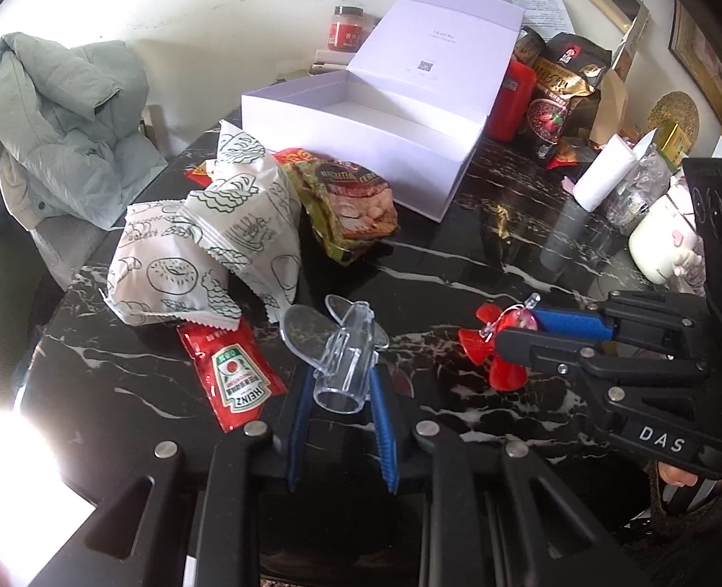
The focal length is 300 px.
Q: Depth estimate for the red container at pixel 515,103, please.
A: Close to 368mm.
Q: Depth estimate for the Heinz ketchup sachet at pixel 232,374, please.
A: Close to 130mm.
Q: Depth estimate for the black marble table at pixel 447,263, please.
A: Close to 214mm.
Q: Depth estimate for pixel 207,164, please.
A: Close to 211mm.
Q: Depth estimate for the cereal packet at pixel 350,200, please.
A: Close to 187mm.
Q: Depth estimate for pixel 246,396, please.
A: Close to 125mm.
